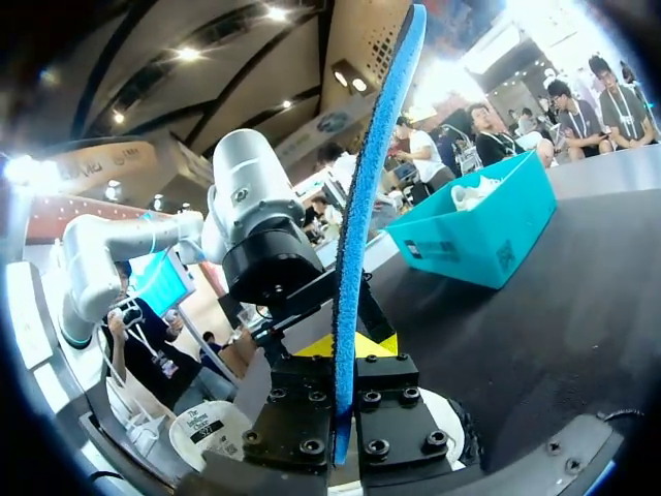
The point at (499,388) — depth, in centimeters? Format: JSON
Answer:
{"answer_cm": 15.0}
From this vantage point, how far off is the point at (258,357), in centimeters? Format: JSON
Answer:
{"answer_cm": 68.7}
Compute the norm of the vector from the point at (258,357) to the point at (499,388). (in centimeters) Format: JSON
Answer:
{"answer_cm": 75.6}
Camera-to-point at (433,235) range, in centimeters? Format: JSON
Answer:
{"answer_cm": 39.6}
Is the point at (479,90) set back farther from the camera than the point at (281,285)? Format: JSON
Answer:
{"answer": true}
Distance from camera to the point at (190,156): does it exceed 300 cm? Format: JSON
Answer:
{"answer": true}
